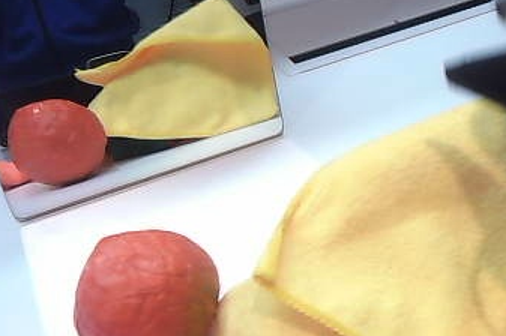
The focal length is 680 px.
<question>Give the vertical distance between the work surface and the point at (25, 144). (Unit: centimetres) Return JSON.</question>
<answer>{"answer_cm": 4.6}</answer>
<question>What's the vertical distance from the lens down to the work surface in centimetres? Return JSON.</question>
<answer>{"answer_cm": 31.0}</answer>
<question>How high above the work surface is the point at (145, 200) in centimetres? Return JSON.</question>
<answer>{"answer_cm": 0.0}</answer>
